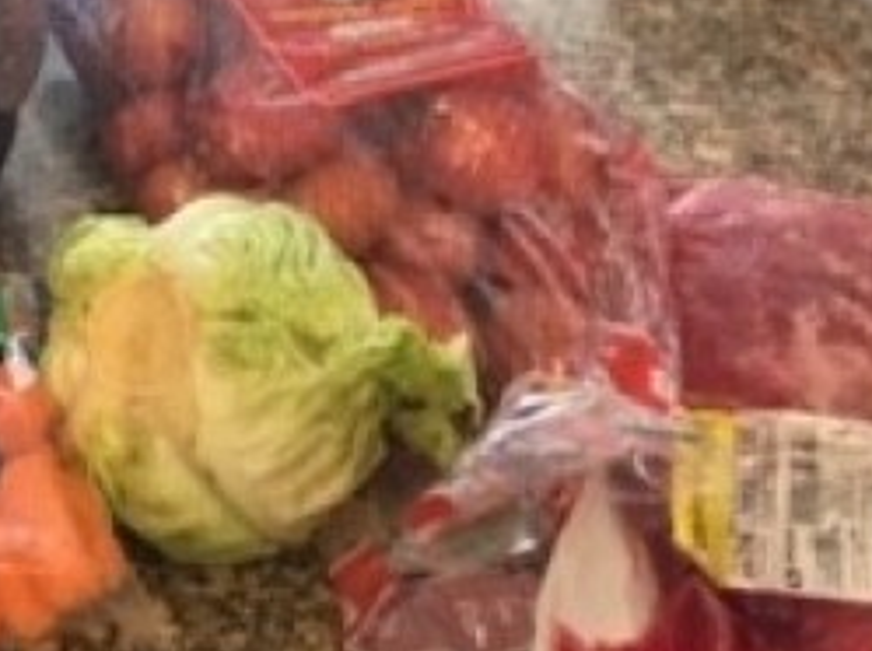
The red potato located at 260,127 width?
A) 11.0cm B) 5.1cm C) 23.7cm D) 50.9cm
B
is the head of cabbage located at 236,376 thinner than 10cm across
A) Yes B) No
B
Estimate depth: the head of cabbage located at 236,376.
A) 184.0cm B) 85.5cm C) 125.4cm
B
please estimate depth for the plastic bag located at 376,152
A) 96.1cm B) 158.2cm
A
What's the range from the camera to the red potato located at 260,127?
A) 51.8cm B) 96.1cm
B
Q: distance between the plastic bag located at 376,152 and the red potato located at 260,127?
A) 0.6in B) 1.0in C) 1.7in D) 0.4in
C
